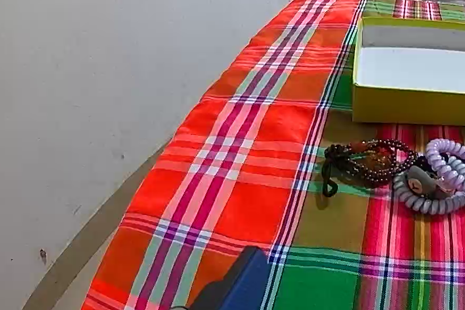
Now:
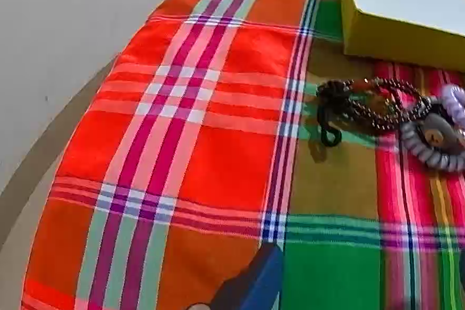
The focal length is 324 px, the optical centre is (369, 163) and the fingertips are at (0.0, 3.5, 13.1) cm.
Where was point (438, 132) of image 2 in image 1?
[417, 181]
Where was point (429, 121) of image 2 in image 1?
[410, 172]
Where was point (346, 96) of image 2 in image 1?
[346, 156]
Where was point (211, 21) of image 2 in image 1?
[249, 100]
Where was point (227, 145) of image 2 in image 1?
[253, 196]
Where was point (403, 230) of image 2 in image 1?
[381, 262]
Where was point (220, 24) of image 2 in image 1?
[256, 102]
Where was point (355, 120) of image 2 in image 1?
[355, 175]
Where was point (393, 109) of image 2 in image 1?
[386, 164]
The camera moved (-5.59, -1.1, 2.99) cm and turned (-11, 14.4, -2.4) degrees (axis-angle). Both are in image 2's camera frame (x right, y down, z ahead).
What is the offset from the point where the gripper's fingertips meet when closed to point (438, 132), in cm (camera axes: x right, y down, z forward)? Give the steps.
In image 1: (417, 181)
Lens distortion: small
With the camera's turn undone = (417, 181) rotated by (11, -14.4, 2.4) degrees = (335, 119)
Parallax in x = 335 - 438 = -103 px
Pixels from centre = 335 - 369 = -34 px
Depth = (focal length * move right - pixels from centre * move ahead) / parallax = (324 * (-5.59) - (-34) * 2.99) / (-103) = (-1811.16 - (-101.66)) / (-103) = -1709.5 / (-103) = 16.6 cm
Right of the camera = (x - centre x) * depth / focal length = (438 - 369) * 16.6 / 324 = 3.5 cm
Down from the camera = (y - centre y) * depth / focal length = (132 - 163) * 16.6 / 324 = -1.6 cm
Offset = (right, down, depth) - fingertips = (3.5, -1.6, 16.6) - (0.0, 3.5, 13.1) = (3.5, -5.1, 3.5) cm
Between the fingers? no
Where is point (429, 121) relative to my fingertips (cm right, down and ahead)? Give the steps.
In image 1: (410, 172)
Lens distortion: small
With the camera's turn undone = (410, 172) rotated by (11, -14.4, 2.4) degrees = (329, 109)
Parallax in x = 329 - 429 = -100 px
Pixels from centre = 329 - 369 = -40 px
Depth = (focal length * move right - pixels from centre * move ahead) / parallax = (324 * (-5.59) - (-40) * 2.99) / (-100) = (-1811.16 - (-119.6)) / (-100) = -1691.56 / (-100) = 16.9 cm
Right of the camera = (x - centre x) * depth / focal length = (429 - 369) * 16.9 / 324 = 3.1 cm
Down from the camera = (y - centre y) * depth / focal length = (121 - 163) * 16.9 / 324 = -2.2 cm
Offset = (right, down, depth) - fingertips = (3.1, -2.2, 16.9) - (0.0, 3.5, 13.1) = (3.1, -5.7, 3.8) cm
Between the fingers? no
